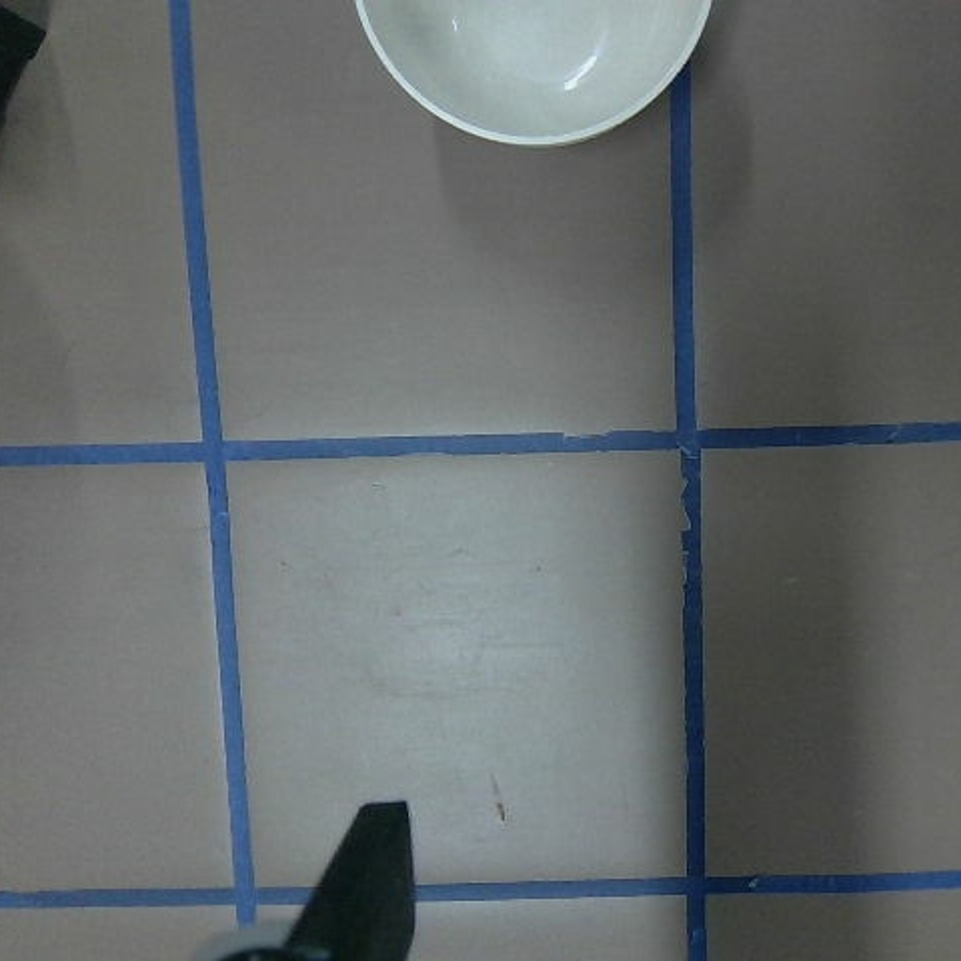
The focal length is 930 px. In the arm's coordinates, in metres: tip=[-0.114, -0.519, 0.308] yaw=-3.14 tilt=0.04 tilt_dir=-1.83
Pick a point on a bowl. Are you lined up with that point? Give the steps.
Bowl: at (517, 71)
Spot straight below the gripper: (640, 551)
Gap right in the picture ≈ -0.057 m
Gap up in the picture ≈ 0.238 m
Picture right, in the arm's axes = (cos(yaw), sin(yaw)) = (cos(-3.14), sin(-3.14)) = (-1.000, -0.002)
Picture up, in the arm's axes = (-sin(yaw), cos(yaw)) = (0.002, -1.000)
Move = gap right * picture right + gap up * picture up = -0.057 * (-1.000, -0.002) + 0.238 * (0.002, -1.000) = (0.057, -0.238) m
Goal = tip + move = (-0.114, -0.519) + (0.057, -0.238) = (-0.057, -0.757) m
Length of the move = sqrt(0.057^2 + (-0.238)^2) = 0.245 m
Lined up (within 0.02 m)? 0.245 >= 0.02, so no
